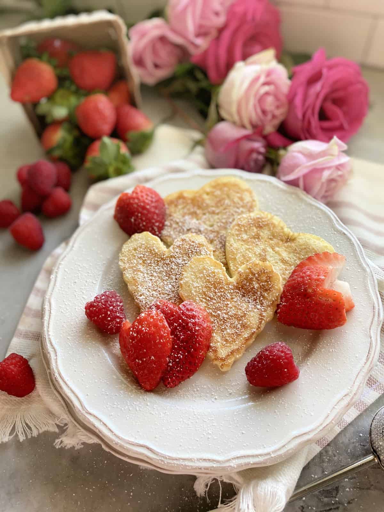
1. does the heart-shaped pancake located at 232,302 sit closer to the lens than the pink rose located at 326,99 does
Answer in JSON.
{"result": true}
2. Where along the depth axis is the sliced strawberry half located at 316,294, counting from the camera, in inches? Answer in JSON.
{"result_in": 15.6}
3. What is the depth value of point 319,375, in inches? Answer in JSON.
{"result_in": 15.4}
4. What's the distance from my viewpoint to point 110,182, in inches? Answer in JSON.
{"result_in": 20.1}
